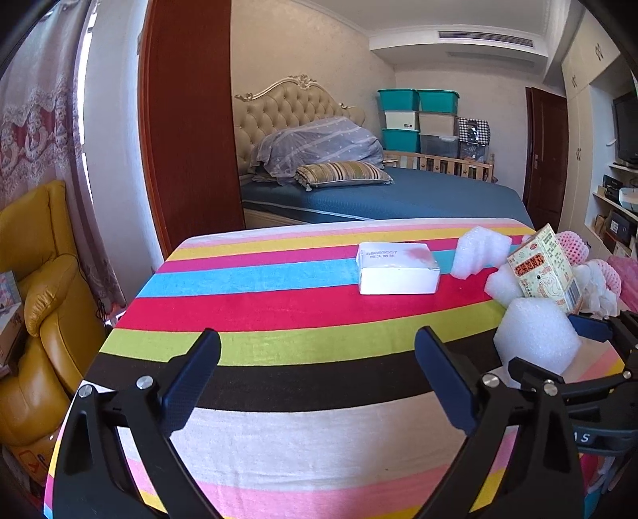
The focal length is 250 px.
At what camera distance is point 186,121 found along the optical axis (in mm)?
498

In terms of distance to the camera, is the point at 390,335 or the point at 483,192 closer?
the point at 390,335

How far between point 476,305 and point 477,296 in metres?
0.018

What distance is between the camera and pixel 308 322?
237 mm

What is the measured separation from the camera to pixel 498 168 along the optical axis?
115.79 inches

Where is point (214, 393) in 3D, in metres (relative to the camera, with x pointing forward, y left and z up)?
(0.163, 0.083, -0.105)

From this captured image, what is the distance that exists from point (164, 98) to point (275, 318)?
0.613 meters

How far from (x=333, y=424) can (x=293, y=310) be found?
0.437ft

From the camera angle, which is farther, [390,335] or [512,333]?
[390,335]

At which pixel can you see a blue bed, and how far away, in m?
[383, 196], 1.179 m

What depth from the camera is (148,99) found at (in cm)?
39.7

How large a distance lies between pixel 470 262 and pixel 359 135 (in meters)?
2.064

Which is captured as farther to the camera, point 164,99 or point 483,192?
point 483,192

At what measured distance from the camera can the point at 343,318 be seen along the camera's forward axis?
0.785ft

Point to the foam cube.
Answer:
(536,339)

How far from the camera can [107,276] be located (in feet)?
3.413

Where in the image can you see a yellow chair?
(38, 304)

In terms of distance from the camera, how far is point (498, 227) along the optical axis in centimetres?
43.6

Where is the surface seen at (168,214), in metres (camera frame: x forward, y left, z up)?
(0.549, 0.392, 0.125)

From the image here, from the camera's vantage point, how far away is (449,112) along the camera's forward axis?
2483 millimetres

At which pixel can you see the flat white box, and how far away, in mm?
[397,270], 251 mm
